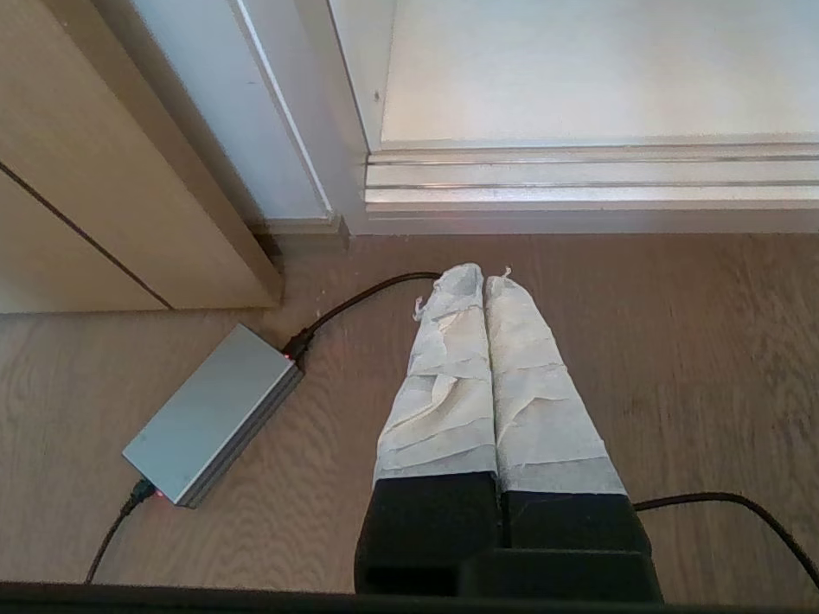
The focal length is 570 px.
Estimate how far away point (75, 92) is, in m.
0.413
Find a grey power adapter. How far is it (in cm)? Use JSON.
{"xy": [183, 450], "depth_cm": 65.9}
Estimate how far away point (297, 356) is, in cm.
75.4
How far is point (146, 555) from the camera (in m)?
0.662
